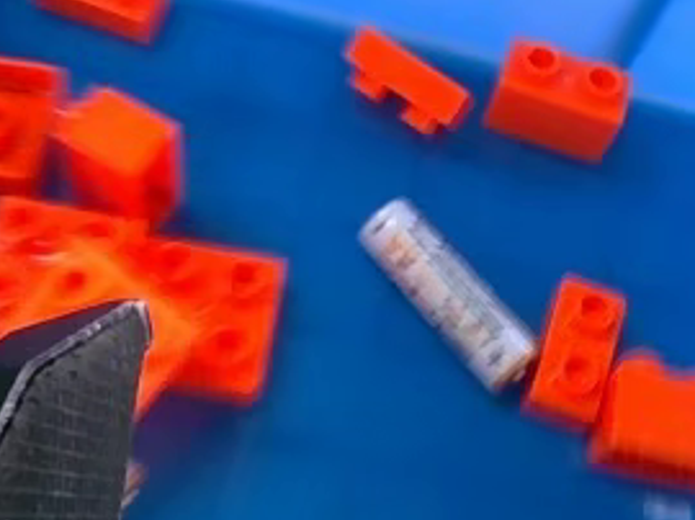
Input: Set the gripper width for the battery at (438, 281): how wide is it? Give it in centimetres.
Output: 1.5 cm
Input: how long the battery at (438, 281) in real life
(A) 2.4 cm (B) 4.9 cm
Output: (B) 4.9 cm
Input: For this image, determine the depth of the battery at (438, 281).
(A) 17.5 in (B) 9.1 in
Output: (B) 9.1 in
